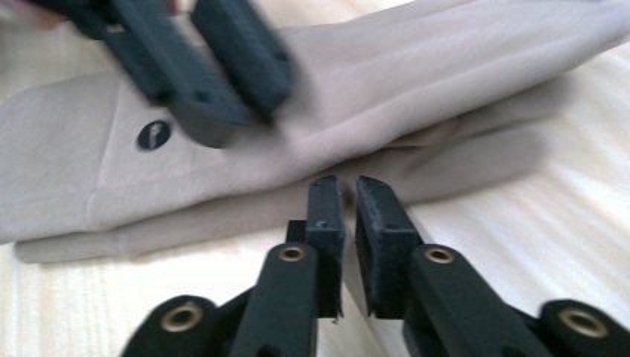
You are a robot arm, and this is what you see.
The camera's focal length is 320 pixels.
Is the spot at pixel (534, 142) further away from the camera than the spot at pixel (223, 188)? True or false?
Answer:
true
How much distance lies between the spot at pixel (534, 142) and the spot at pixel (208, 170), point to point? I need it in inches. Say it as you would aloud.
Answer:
five inches
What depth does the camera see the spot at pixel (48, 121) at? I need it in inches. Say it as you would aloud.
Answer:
five inches
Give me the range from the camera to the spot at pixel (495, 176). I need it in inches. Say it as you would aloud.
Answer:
five inches
